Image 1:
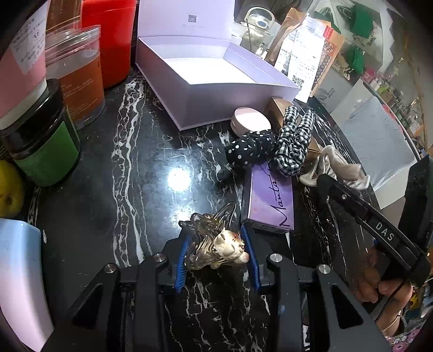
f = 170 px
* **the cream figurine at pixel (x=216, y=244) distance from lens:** 9cm
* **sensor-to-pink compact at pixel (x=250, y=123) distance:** 18cm
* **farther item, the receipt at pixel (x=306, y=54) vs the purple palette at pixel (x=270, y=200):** the receipt
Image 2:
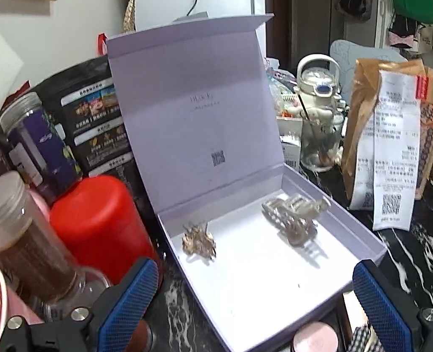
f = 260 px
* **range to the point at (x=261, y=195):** 43cm
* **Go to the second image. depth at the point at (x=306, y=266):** 32cm
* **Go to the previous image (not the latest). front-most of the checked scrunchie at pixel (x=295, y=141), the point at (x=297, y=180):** the checked scrunchie at pixel (x=295, y=141)
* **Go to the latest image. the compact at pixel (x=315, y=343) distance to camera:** 22cm
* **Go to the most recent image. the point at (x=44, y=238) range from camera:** 17cm
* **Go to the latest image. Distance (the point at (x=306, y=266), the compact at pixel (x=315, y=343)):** 12cm
